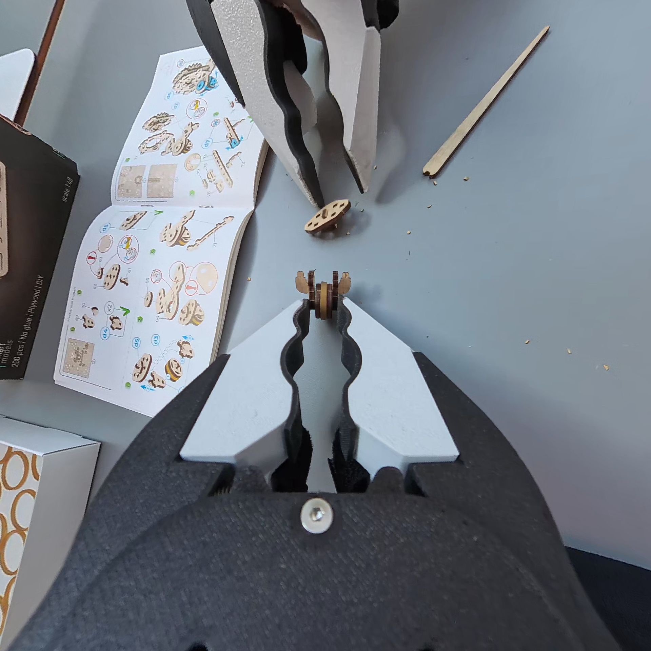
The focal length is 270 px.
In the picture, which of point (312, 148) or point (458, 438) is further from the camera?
point (312, 148)

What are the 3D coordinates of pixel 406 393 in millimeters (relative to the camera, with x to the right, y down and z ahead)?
(24, 20, 80)

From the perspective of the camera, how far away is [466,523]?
4.9 cm

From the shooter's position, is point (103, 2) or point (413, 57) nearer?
point (413, 57)

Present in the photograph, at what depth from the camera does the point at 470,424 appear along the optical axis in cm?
7.1

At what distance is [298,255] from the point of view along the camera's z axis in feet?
0.580

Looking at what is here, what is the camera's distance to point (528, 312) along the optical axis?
13.5 centimetres

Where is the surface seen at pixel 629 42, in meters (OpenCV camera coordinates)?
(0.160, -0.149, 0.144)

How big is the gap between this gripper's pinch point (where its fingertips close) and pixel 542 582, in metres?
0.127

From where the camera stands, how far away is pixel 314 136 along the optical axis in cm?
19.1

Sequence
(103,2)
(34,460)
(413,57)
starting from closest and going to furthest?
(413,57) → (34,460) → (103,2)

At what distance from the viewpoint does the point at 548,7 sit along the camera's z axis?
0.523 feet

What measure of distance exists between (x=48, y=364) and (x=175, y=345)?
133 mm

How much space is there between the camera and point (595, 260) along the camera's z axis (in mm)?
131

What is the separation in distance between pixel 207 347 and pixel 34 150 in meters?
0.232

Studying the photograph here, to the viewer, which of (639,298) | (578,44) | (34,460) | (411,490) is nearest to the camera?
(411,490)

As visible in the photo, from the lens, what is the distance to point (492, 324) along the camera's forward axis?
0.453 ft

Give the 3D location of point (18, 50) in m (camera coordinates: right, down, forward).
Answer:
(-0.383, -0.344, 0.341)

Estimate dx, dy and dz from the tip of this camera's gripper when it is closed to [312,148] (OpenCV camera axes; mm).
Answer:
(-8, -108, 36)

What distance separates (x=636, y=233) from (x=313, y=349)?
0.548 feet

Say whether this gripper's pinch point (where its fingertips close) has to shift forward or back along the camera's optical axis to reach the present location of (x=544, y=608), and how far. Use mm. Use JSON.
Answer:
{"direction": "back", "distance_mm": 113}

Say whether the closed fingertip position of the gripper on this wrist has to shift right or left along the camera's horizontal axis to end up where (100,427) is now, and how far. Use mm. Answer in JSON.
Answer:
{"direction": "left", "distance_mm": 161}

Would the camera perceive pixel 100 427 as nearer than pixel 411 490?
No

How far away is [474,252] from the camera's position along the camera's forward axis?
0.482 feet

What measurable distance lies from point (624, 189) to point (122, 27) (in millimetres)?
458

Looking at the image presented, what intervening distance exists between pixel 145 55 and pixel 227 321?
0.291 m
